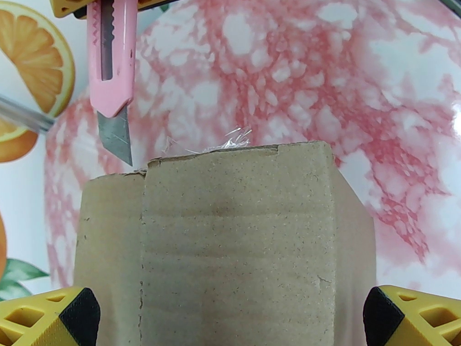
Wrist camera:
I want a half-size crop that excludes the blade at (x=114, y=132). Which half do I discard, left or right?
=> left
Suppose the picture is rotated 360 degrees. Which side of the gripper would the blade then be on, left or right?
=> left
